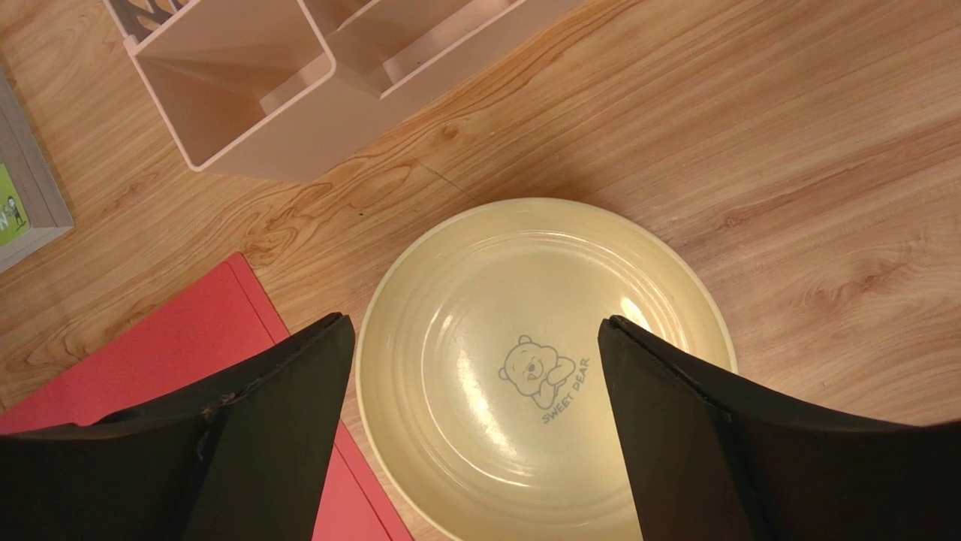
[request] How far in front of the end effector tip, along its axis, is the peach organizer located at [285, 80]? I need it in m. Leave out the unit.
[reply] 0.193
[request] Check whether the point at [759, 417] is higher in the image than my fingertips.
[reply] no
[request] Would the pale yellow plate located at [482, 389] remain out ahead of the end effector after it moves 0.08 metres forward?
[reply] no
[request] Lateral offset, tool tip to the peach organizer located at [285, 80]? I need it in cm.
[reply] 11.5 to the left
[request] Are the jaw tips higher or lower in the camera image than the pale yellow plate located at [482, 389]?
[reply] higher
